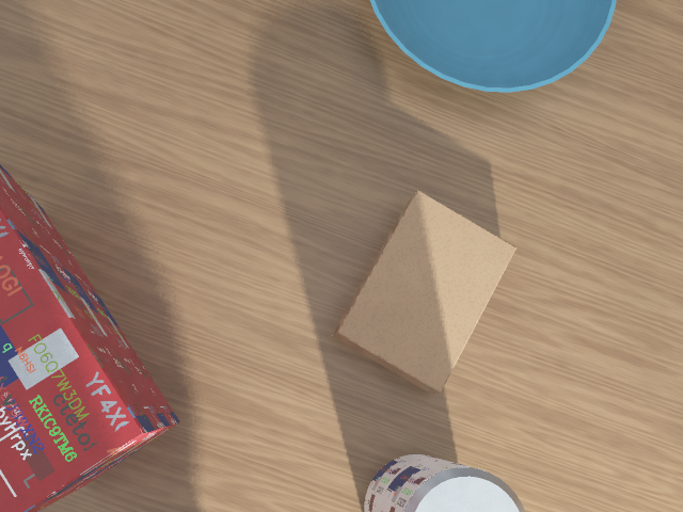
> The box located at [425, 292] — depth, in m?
0.521 m
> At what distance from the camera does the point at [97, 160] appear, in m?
0.539 m
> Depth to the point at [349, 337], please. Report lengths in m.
0.510 m
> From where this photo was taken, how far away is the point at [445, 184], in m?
0.566 m
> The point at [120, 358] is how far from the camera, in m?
0.397 m
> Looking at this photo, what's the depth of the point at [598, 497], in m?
0.542 m
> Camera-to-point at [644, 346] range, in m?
0.564 m
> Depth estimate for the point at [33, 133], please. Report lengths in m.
0.536 m
